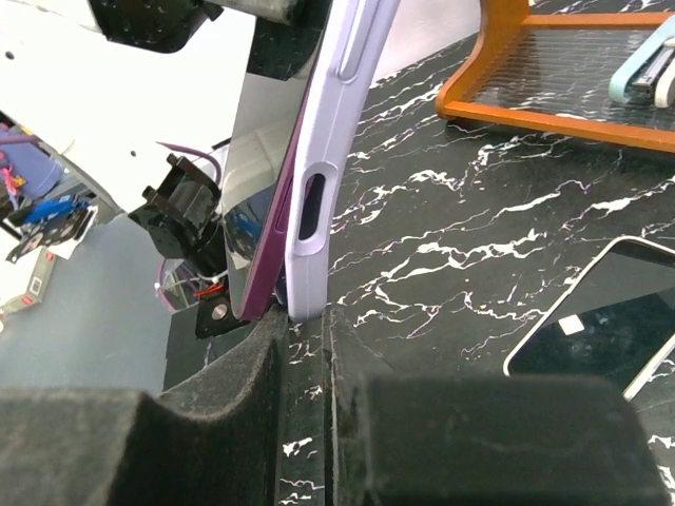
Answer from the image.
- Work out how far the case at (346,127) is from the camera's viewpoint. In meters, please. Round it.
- Its depth is about 0.10 meters.
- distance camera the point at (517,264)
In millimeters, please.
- About 396 millimeters from the camera.
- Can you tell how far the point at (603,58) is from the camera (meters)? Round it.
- 0.49 meters, roughly.
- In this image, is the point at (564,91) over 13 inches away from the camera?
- yep
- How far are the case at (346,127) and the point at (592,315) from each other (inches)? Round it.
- They're about 12 inches apart.
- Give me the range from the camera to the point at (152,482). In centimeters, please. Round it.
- Close to 4 centimeters.
